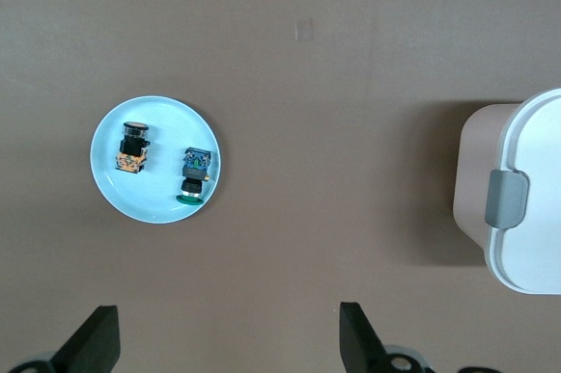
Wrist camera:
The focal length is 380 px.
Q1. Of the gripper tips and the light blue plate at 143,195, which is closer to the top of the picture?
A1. the light blue plate at 143,195

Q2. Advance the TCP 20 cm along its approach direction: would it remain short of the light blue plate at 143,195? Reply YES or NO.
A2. YES

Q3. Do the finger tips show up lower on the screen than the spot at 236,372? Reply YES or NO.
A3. NO

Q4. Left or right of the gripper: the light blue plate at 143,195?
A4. left

